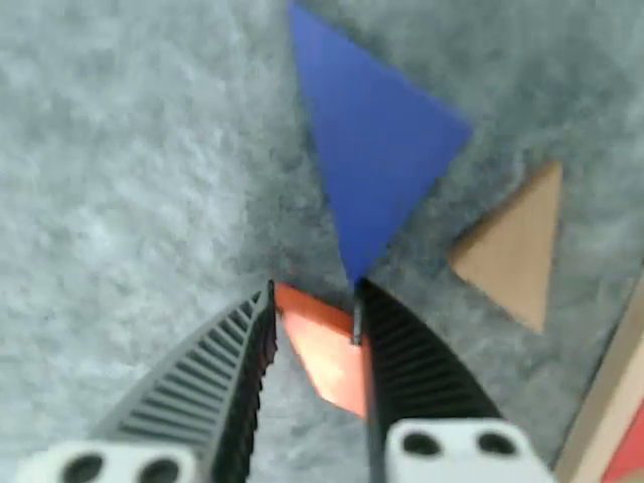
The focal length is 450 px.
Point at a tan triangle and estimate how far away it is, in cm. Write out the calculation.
Position in the image: (512, 253)
Edges: (462, 235), (553, 247)
Size in pixels = √((553 - 462)² + (247 - 235)²) = 92 px
True size ≈ 2.1 cm
Distance = focal length × true size / size in pixels = 450 × 2.1 / 92 = 10.3 cm
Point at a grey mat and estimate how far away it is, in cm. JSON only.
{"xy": [120, 152], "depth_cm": 10.3}
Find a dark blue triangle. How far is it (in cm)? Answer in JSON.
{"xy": [378, 171], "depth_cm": 10.1}
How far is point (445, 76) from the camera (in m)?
0.099
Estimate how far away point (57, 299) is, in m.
0.117
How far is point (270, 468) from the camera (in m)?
0.143
